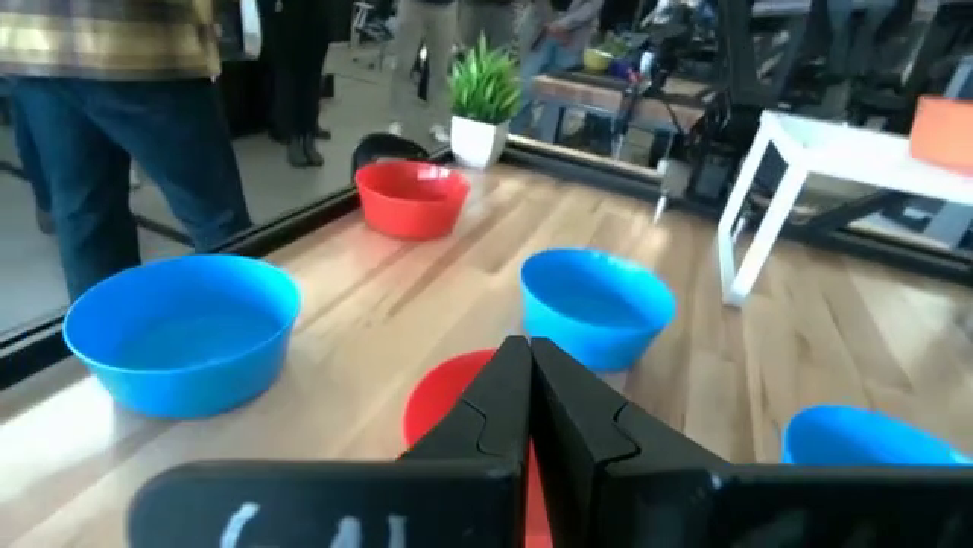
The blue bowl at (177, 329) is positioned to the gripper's left.
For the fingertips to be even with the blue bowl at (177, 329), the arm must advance 0.201 m.
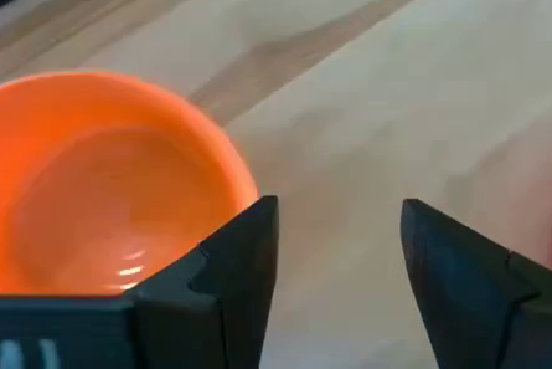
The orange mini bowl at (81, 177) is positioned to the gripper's left.
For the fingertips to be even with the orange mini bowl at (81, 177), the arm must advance 0.057 m.
